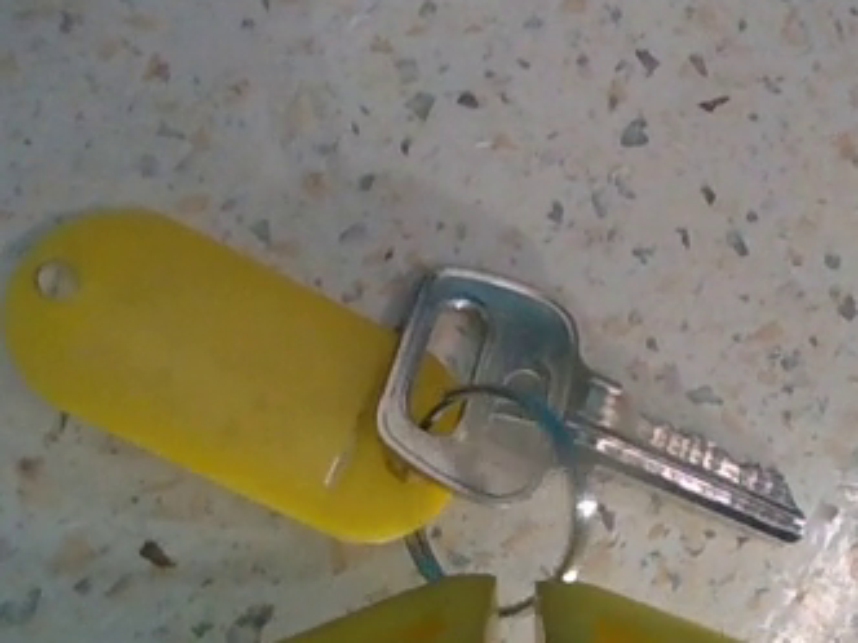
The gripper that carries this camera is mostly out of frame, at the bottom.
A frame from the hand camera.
Q1. How far apart are the fingertips and the small silver-grey key at 520,331? Give it in metres. Round it.
A1. ~0.03 m

